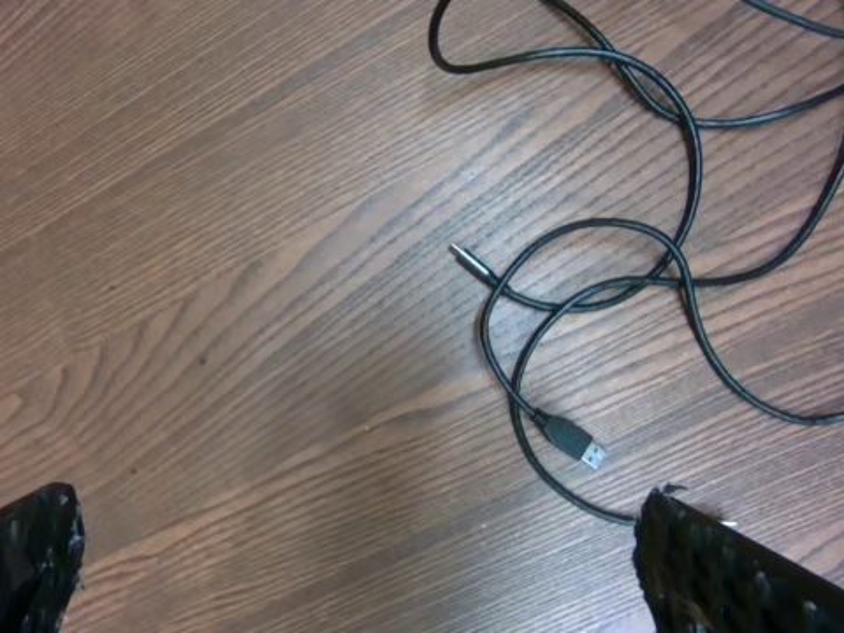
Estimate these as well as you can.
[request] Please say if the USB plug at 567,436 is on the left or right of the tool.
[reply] Relative to the end effector, the USB plug at 567,436 falls on the right.
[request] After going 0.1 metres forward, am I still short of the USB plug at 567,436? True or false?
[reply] true
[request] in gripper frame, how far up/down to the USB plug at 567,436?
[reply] In the gripper's frame, the vertical correction needed to align with the USB plug at 567,436 is 0.129 metres down.
